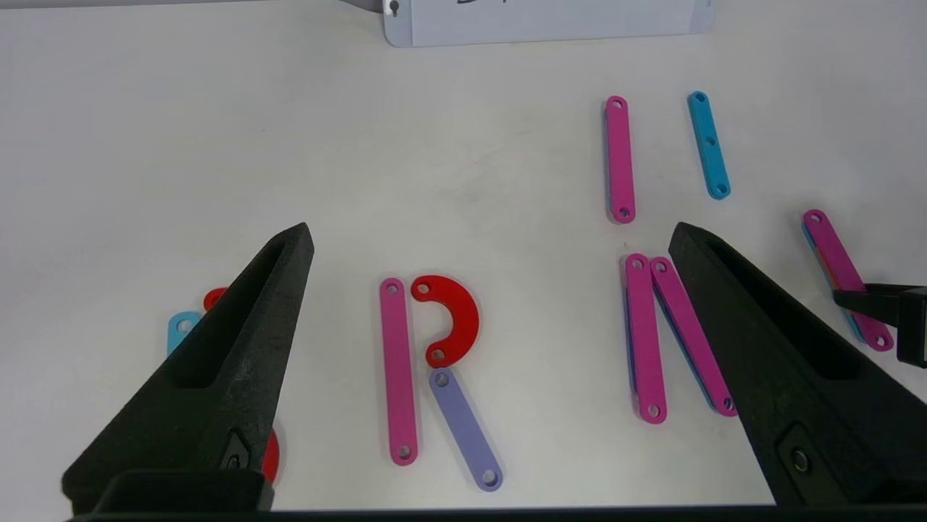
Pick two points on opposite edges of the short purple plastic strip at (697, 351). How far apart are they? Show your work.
Physical size ~ 12.7 cm
Edge pixels: (657, 257), (725, 415)
Apparent size = sqrt((725 - 657)**2 + (415 - 257)**2) = 172 px
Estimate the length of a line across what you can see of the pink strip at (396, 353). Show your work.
Physical size ~ 12.9 cm
Edge pixels: (392, 278), (404, 465)
Apparent size = sqrt((404 - 392)**2 + (465 - 278)**2) = 187 px
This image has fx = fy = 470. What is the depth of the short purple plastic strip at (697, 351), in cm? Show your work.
Depth = focal length * physical size / apparent size = 470 * 12.7 / 172 = 34.7 cm
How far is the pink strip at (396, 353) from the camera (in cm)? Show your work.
Depth = focal length * physical size / apparent size = 470 * 12.9 / 187 = 32.4 cm
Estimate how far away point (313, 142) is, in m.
0.394
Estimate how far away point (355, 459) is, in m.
0.306
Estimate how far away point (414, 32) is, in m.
0.446
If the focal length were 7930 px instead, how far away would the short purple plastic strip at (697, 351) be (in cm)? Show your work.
Depth = focal length * physical size / apparent size = 7930 * 12.7 / 172 = 585.5 cm
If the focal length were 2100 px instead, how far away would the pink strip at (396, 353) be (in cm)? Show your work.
Depth = focal length * physical size / apparent size = 2100 * 12.9 / 187 = 144.9 cm
